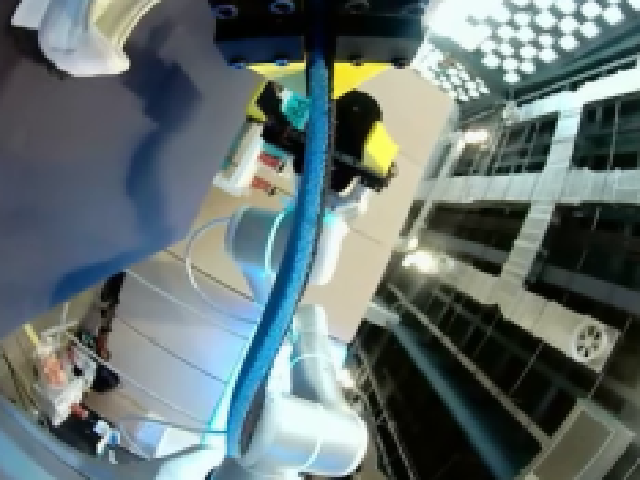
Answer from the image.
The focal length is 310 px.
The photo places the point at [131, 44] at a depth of 1 foot.
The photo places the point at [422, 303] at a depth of 22 feet.
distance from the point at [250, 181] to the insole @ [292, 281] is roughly 6 feet
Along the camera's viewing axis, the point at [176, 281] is 7 feet out.
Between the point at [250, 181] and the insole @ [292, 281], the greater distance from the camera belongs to the point at [250, 181].
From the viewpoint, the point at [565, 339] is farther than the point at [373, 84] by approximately 3 feet.
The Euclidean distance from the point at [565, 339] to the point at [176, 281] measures 16 feet.
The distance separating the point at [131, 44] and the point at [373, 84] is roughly 8 feet.
